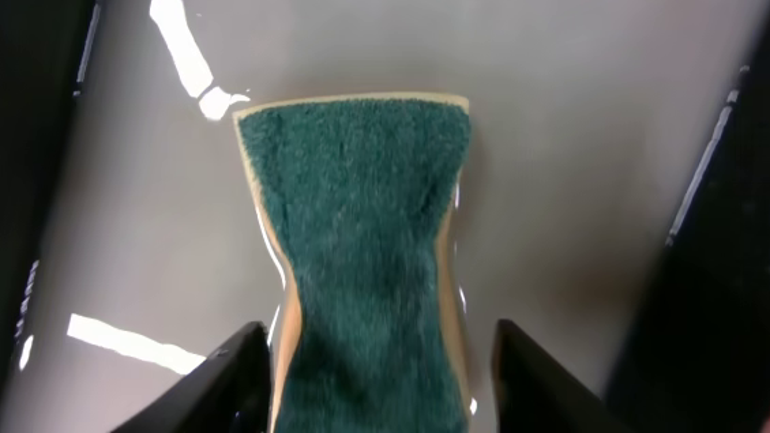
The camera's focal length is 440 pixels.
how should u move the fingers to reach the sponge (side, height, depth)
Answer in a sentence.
Relative to the gripper's fingertips, the sponge is positioned 0.006 metres to the left, 0.035 metres up and 0.021 metres forward.
